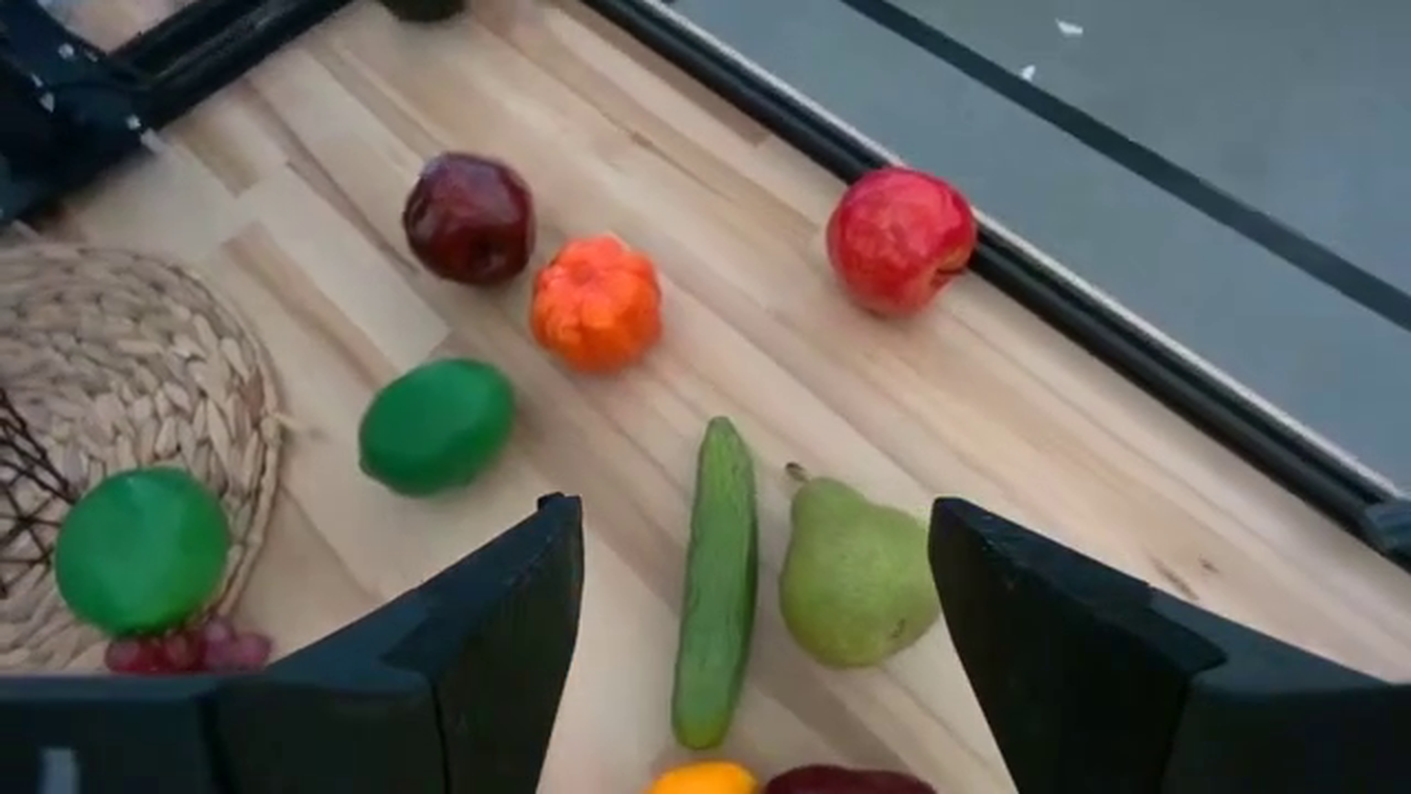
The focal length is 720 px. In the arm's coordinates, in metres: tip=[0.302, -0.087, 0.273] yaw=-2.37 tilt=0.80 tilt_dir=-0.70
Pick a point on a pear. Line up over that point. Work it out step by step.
Pear: pixel (860, 603)
Going straight down, the gripper lands at: (773, 670)
Gap right in the image ~ 0.039 m
Gap up in the image ~ 0.023 m
Image right, in the arm's axes = (cos(yaw), sin(yaw)) = (cos(-2.37), sin(-2.37)) = (-0.717, -0.697)
Image up, in the arm's axes = (-sin(yaw), cos(yaw)) = (0.697, -0.717)
Move = gap right * image right + gap up * image up = 0.039 * (-0.717, -0.697) + 0.023 * (0.697, -0.717) = (-0.012, -0.044) m
Goal = tip + move = (0.302, -0.087) + (-0.012, -0.044) = (0.290, -0.131) m
Length of the move = sqrt((-0.012)**2 + (-0.044)**2) = 0.046 m
Lined up already (within 0.02 m)? 0.046 >= 0.02, so no
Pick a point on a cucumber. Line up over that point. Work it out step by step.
Cucumber: pixel (722, 554)
Going straight down, the gripper lands at: (773, 670)
Gap right in the image ~ -0.023 m
Gap up in the image ~ 0.052 m
Image right, in the arm's axes = (cos(yaw), sin(yaw)) = (cos(-2.37), sin(-2.37)) = (-0.717, -0.697)
Image up, in the arm's axes = (-sin(yaw), cos(yaw)) = (0.697, -0.717)
Move = gap right * image right + gap up * image up = -0.023 * (-0.717, -0.697) + 0.052 * (0.697, -0.717) = (0.053, -0.021) m
Goal = tip + move = (0.302, -0.087) + (0.053, -0.021) = (0.355, -0.108) m
Length of the move = sqrt(0.053**2 + (-0.021)**2) = 0.057 m
Lined up already (within 0.02 m)? 0.057 >= 0.02, so no
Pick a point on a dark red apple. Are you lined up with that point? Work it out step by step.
Dark red apple: pixel (468, 217)
Going straight down, the gripper lands at: (773, 670)
Gap right in the image ~ -0.164 m
Gap up in the image ~ 0.237 m
Image right, in the arm's axes = (cos(yaw), sin(yaw)) = (cos(-2.37), sin(-2.37)) = (-0.717, -0.697)
Image up, in the arm's axes = (-sin(yaw), cos(yaw)) = (0.697, -0.717)
Move = gap right * image right + gap up * image up = -0.164 * (-0.717, -0.697) + 0.237 * (0.697, -0.717) = (0.283, -0.056) m
Goal = tip + move = (0.302, -0.087) + (0.283, -0.056) = (0.585, -0.143) m
Length of the move = sqrt(0.283**2 + (-0.056)**2) = 0.288 m
Lined up (within 0.02 m)? 0.288 >= 0.02, so no
